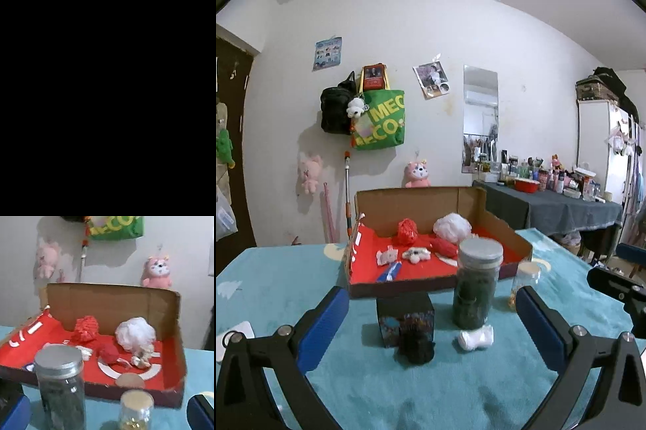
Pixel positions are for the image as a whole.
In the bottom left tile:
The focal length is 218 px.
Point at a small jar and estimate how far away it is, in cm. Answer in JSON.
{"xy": [135, 419], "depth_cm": 23.9}
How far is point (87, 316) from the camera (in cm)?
55.6
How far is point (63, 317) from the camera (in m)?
0.600
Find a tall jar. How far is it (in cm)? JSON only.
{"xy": [60, 392], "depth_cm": 23.7}
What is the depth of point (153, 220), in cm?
119.1
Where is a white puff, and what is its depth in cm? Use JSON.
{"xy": [135, 332], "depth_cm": 48.6}
